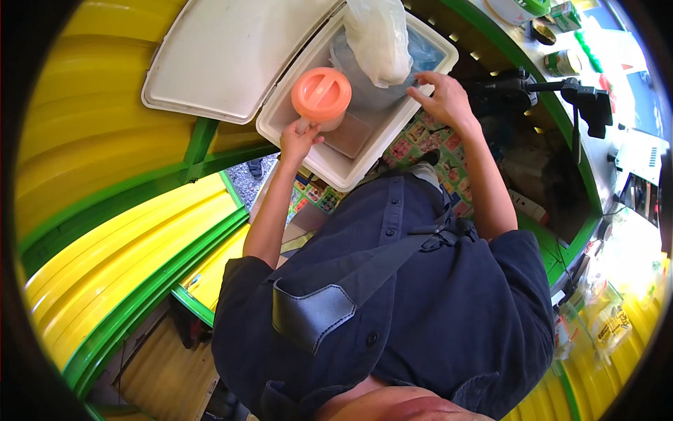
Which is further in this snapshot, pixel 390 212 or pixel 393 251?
pixel 390 212

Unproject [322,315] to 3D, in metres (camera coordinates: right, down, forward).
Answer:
(-0.022, 0.103, 0.181)

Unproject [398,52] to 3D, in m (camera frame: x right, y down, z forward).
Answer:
(0.106, -0.307, 0.352)

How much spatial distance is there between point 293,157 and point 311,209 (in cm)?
92.4

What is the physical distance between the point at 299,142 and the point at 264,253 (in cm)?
25.0

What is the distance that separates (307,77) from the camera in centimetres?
43.3

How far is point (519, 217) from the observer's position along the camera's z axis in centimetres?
86.9

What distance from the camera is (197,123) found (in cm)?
45.0

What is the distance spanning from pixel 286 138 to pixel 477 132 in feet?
1.292

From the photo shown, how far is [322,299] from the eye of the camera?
19.2 centimetres

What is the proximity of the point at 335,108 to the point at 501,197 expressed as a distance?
38.9 centimetres

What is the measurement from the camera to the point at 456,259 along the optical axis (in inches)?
7.97

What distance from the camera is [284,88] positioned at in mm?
473

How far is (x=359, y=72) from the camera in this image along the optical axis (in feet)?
1.549

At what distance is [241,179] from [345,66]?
4.713 ft

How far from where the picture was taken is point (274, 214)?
43.2 centimetres

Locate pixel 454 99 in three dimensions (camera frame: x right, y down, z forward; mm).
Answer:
(189, -179, 308)

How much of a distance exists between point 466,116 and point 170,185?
2.574 feet

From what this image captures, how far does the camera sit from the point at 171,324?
5.200 feet
